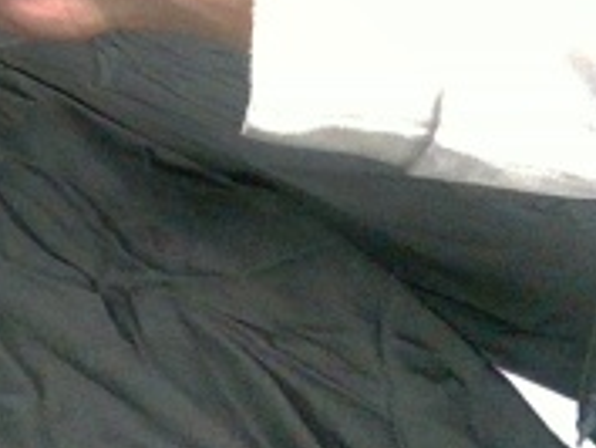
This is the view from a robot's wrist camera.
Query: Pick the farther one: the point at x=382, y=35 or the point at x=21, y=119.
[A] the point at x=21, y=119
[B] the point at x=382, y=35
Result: A
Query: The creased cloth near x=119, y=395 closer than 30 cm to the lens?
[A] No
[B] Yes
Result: B
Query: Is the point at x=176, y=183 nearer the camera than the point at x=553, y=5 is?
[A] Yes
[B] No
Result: B
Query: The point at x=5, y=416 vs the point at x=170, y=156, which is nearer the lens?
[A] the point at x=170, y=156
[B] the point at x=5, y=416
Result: B
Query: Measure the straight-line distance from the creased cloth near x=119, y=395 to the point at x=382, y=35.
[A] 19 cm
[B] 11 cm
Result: B
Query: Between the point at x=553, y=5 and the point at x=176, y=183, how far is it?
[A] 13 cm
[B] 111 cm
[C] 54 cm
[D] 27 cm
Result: A
